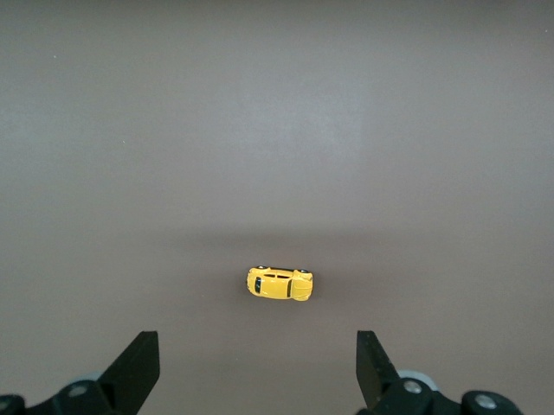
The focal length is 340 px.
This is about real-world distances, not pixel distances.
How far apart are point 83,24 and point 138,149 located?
0.209 meters

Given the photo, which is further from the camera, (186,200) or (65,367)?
(65,367)

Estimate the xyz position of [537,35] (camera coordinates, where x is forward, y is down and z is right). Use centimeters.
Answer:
(50.2, -26.5, 38.8)

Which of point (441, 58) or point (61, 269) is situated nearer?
point (441, 58)

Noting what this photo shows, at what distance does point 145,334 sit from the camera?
178 millimetres

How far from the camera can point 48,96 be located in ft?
1.757

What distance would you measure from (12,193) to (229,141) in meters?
0.376

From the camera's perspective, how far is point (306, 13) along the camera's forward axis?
50.9cm

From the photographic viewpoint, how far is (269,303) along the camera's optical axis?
0.563 metres

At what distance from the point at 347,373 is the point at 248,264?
0.255 m

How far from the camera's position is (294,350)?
0.571 m

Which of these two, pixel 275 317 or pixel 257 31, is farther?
pixel 275 317

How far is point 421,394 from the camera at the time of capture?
0.100 m

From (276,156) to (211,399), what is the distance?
0.437 metres

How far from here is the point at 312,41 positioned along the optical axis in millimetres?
513

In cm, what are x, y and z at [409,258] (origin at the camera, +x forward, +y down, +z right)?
(54.6, 7.8, 21.2)

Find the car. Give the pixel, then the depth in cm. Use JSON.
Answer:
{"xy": [279, 284], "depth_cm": 52.1}

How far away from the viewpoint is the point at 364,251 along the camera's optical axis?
21.54 inches
